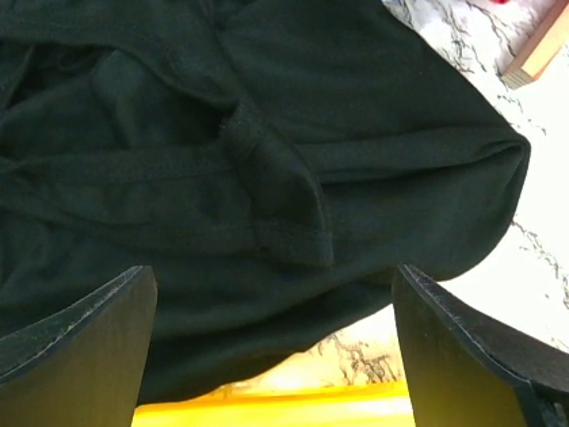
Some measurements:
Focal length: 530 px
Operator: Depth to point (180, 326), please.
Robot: It's roughly 253 mm from the lens.
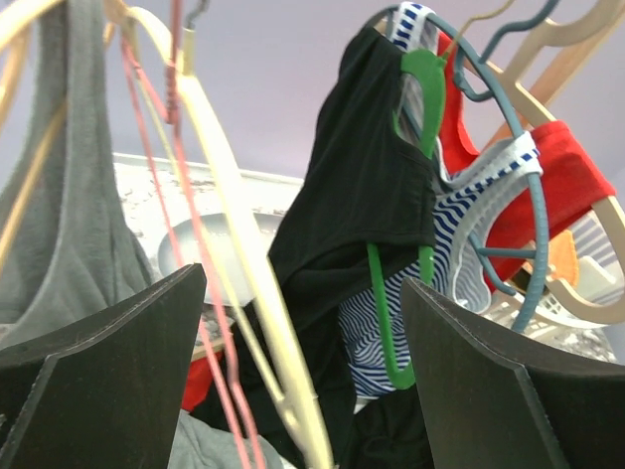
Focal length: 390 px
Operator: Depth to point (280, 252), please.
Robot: It's roughly 487 mm from the lens.
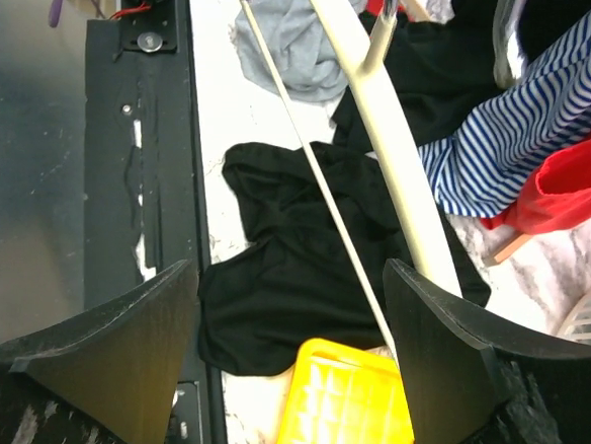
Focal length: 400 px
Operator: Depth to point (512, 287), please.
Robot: It's roughly 508 mm from the lens.
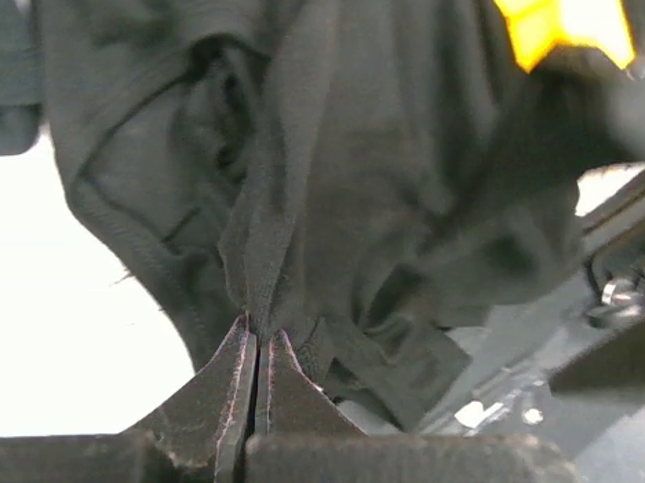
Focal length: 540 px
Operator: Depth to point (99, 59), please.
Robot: It's roughly 229 mm from the lens.
